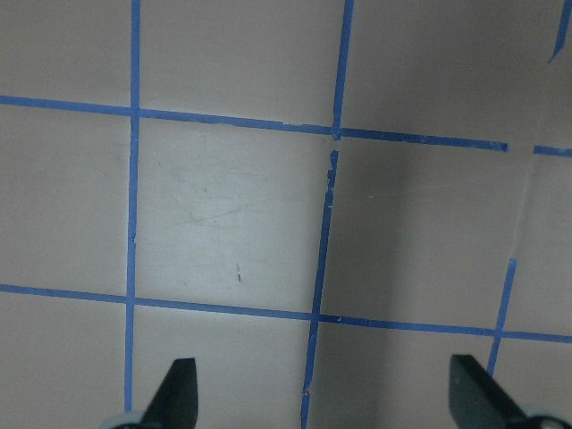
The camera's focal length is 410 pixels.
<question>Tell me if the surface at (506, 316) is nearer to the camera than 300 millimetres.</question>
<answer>Nope.</answer>
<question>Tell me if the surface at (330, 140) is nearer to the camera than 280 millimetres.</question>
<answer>Nope.</answer>
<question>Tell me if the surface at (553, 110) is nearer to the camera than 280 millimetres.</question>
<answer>Nope.</answer>
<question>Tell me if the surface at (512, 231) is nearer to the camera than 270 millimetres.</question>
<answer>Nope.</answer>
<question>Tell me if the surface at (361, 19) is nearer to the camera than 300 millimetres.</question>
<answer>Nope.</answer>
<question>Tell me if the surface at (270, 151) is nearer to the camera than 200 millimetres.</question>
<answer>Nope.</answer>
